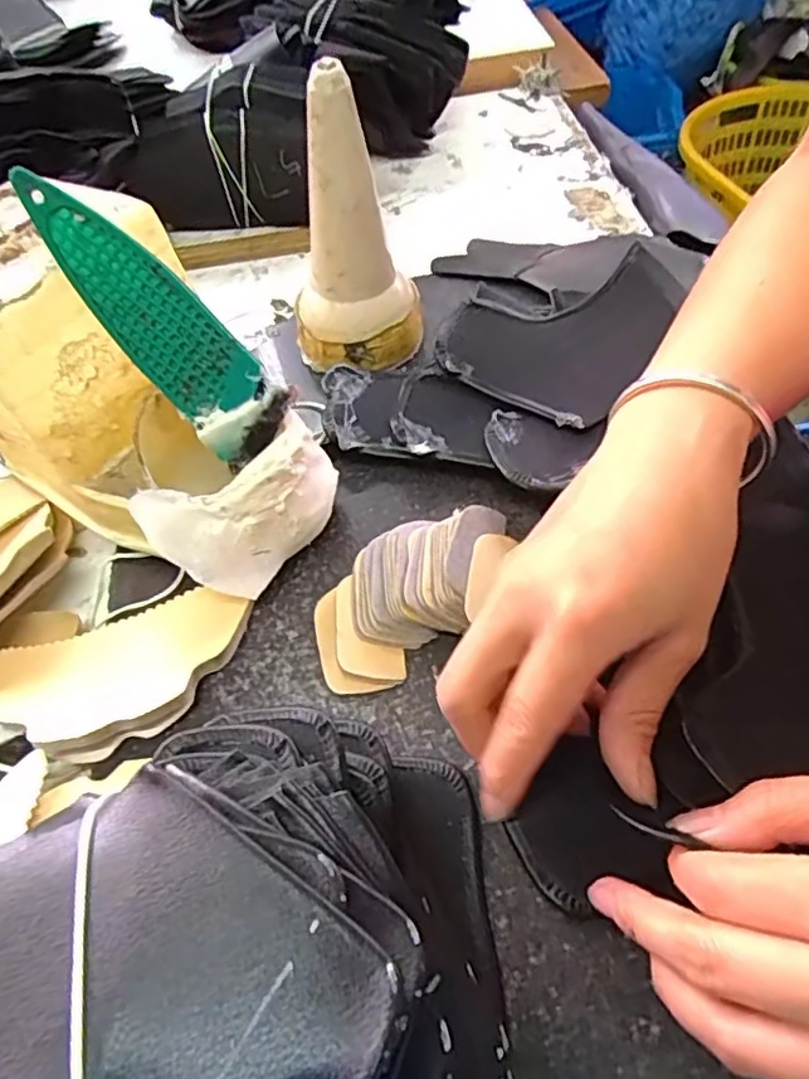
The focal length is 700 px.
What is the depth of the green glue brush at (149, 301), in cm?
28.4
